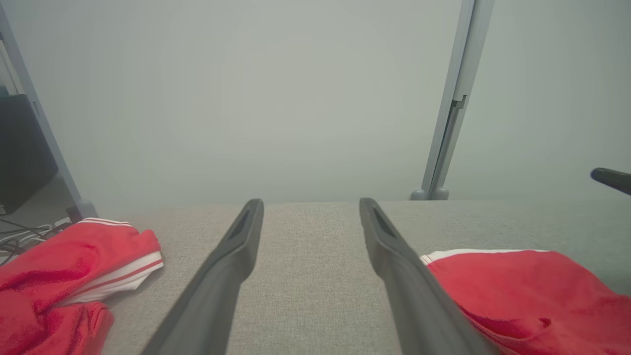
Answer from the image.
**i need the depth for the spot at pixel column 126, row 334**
about 7.7 inches

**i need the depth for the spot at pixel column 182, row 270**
about 10.2 inches

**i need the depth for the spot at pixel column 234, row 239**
about 3.2 inches

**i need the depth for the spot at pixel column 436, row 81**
about 22.5 inches

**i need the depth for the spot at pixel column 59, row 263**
about 8.0 inches

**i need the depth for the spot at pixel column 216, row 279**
about 2.6 inches

